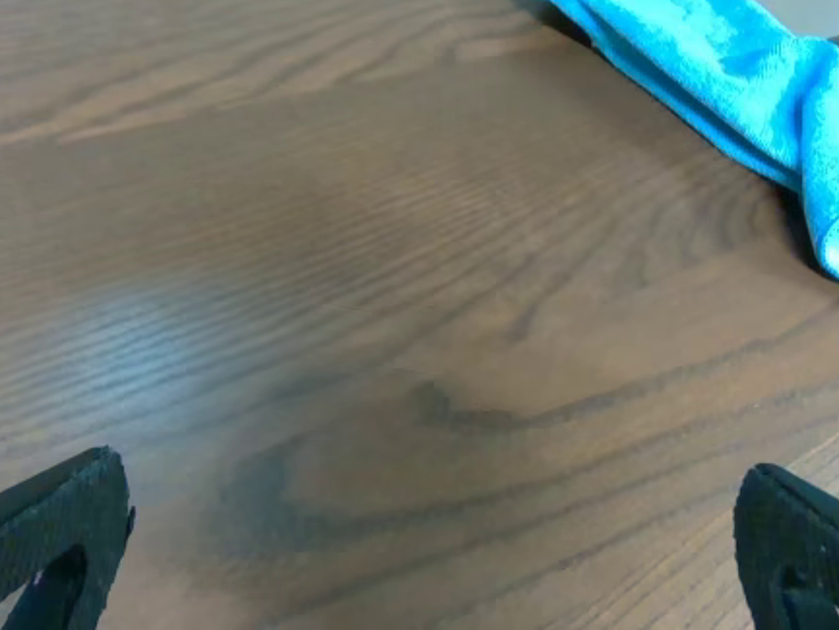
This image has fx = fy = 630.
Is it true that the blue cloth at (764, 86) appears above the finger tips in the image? Yes.
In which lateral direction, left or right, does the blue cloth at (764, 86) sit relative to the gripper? Right.
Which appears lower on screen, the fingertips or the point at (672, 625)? The point at (672, 625).
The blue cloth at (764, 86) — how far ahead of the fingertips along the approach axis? Around 31.2 cm.
